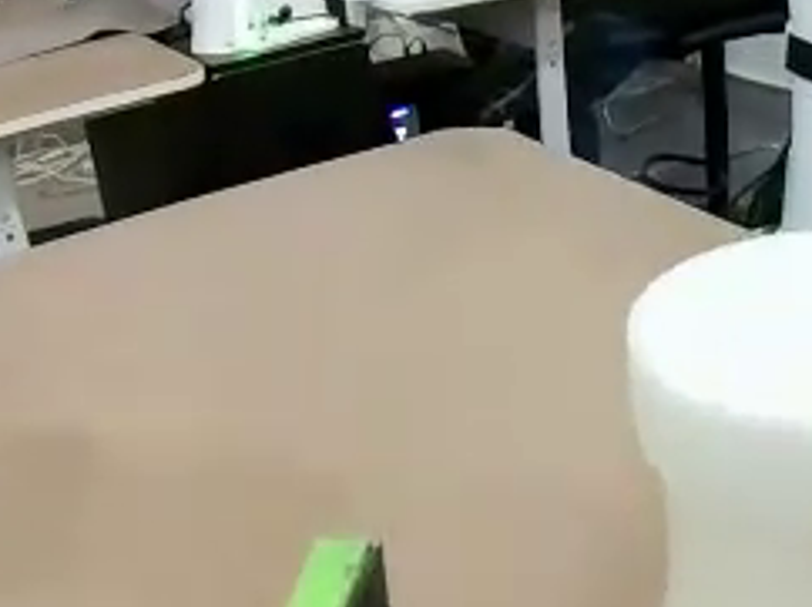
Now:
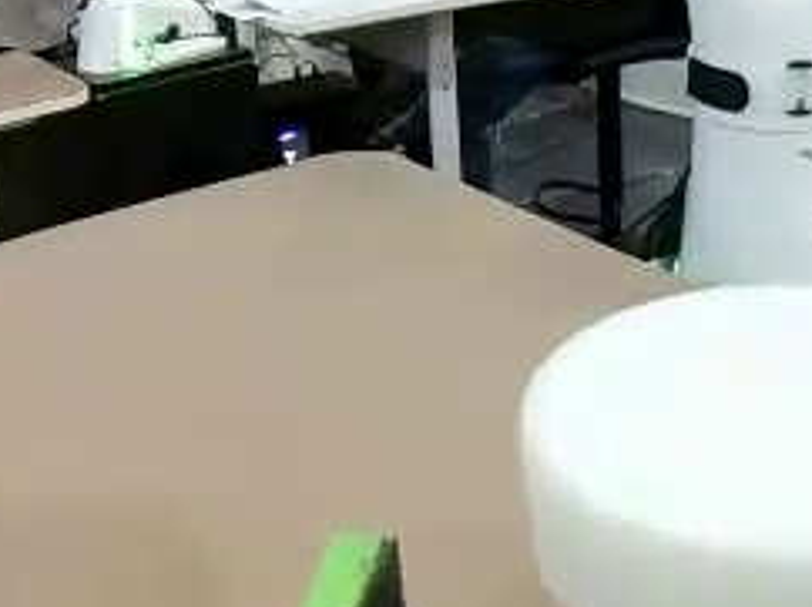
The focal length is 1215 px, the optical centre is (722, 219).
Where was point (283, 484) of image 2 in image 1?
[404, 435]
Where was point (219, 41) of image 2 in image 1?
[331, 22]
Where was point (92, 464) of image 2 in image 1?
[224, 419]
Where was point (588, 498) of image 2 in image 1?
[668, 388]
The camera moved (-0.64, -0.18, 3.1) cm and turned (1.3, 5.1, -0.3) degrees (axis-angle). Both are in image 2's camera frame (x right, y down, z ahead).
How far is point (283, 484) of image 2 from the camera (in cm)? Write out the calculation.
Same point in image 1: (404, 435)
Lens distortion: too large to triangulate
Estimated depth ≈ 39.3 cm
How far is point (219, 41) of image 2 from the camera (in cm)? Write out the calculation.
Same point in image 1: (331, 22)
Lens distortion: too large to triangulate
Estimated depth ≈ 161.8 cm
